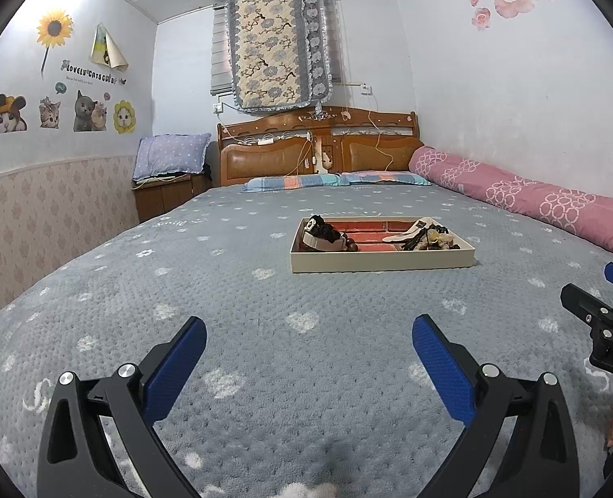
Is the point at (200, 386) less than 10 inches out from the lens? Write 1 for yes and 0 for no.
1
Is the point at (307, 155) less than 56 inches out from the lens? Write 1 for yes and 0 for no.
0
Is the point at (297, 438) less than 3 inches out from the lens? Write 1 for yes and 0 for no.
0
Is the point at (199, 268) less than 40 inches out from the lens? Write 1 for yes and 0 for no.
1
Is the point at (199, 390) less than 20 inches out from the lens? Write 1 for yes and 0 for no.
1
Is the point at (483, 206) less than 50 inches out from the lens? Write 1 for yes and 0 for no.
1
